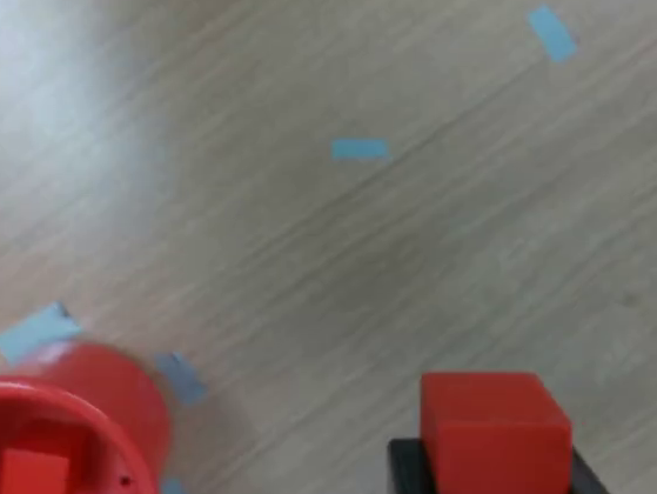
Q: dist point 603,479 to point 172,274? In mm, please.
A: 218 millimeters
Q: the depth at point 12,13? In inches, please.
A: 11.4 inches
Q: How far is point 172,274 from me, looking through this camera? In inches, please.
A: 12.2 inches
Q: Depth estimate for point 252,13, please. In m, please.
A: 0.294 meters
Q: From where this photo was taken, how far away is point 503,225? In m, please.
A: 0.313 meters
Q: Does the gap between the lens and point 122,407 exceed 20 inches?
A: no
